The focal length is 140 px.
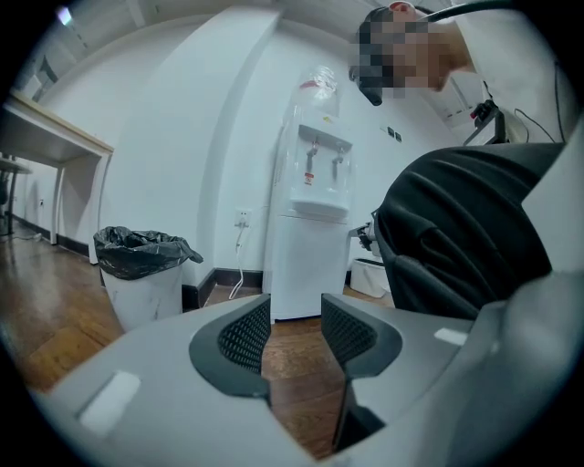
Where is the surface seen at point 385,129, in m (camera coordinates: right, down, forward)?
(0.843, -0.929, 0.942)

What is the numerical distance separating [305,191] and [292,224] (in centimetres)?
13.3

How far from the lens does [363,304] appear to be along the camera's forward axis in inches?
2.88

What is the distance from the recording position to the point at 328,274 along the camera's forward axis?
509 mm

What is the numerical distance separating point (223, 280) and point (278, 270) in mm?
434

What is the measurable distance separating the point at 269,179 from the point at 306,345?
29.94 inches

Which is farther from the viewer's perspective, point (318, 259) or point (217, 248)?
point (217, 248)

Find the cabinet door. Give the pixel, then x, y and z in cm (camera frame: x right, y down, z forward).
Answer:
(308, 269), at (5.7, 13.5, 47.9)

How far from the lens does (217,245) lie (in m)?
0.67

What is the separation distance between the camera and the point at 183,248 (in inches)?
12.14

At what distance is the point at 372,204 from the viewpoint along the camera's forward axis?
908 millimetres

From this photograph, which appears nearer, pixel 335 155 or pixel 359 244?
pixel 335 155

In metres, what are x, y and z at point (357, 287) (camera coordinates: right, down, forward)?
(0.412, 0.360, 0.800)

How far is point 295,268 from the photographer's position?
462mm

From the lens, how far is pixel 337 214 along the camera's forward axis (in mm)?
484

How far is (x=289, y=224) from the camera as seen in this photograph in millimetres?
443

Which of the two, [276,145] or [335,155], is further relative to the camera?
[276,145]

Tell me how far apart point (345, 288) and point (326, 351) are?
0.54 m
